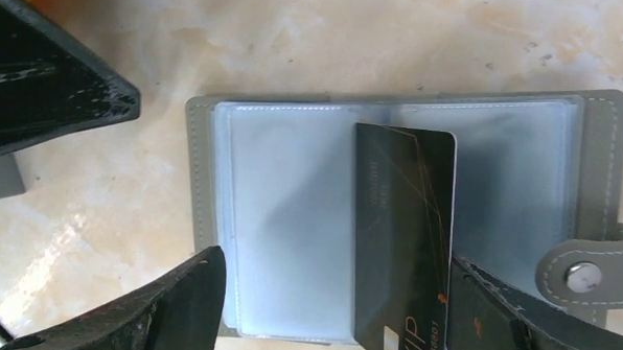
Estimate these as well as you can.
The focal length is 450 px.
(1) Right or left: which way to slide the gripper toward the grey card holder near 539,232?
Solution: I'm going with right.
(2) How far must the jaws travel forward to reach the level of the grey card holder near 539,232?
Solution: About 1.3 cm along the axis.
